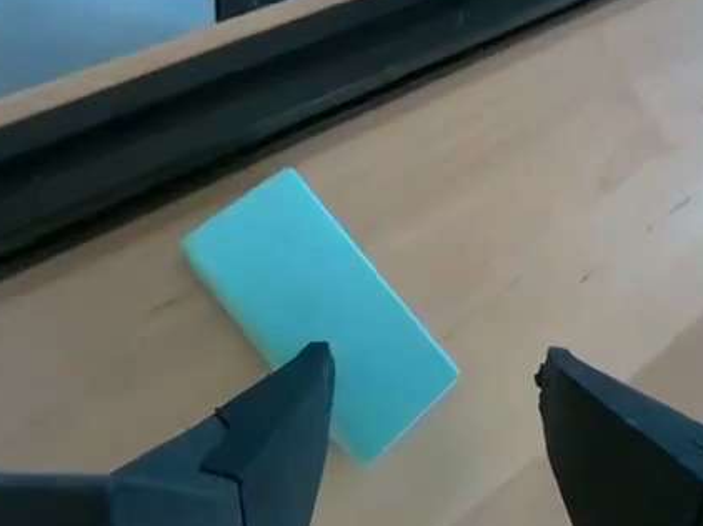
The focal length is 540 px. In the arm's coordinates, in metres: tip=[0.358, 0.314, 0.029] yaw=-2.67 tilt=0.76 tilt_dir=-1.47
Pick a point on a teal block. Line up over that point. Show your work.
Teal block: at (294, 278)
Spot straight below the gripper: (410, 385)
Offset right in the image ≈ -0.028 m
Offset up in the image ≈ 0.021 m
Image right, in the arm's axes = (cos(yaw), sin(yaw)) = (cos(-2.67), sin(-2.67)) = (-0.891, -0.454)
Image up, in the arm's axes = (-sin(yaw), cos(yaw)) = (0.454, -0.891)
Move = offset right * image right + offset up * image up = -0.028 * (-0.891, -0.454) + 0.021 * (0.454, -0.891) = (0.034, -0.006) m
Target = tip + move = (0.358, 0.314) + (0.034, -0.006) = (0.392, 0.308) m
Length of the move = sqrt(0.034^2 + (-0.006)^2) = 0.035 m
Lined up to begin with (within 0.02 m)? 0.035 >= 0.02, so no
